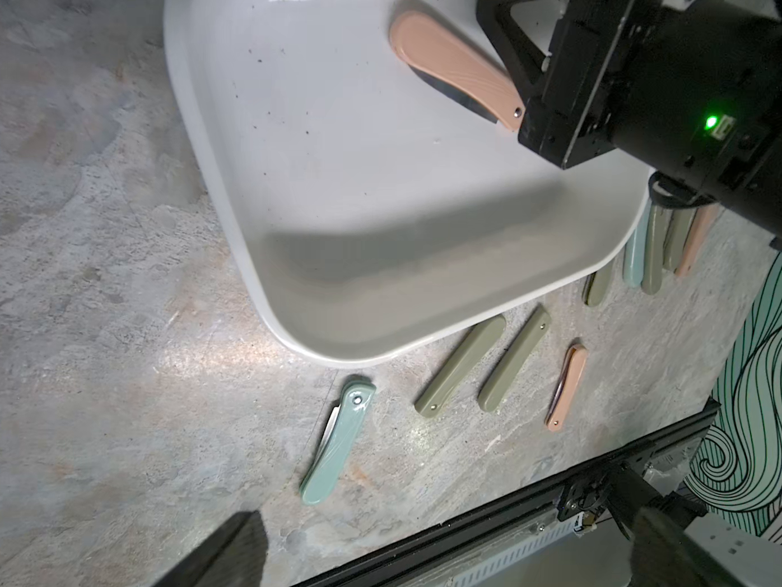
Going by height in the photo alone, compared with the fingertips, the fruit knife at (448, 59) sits higher.
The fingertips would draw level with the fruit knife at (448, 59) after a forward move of 6.9 inches.
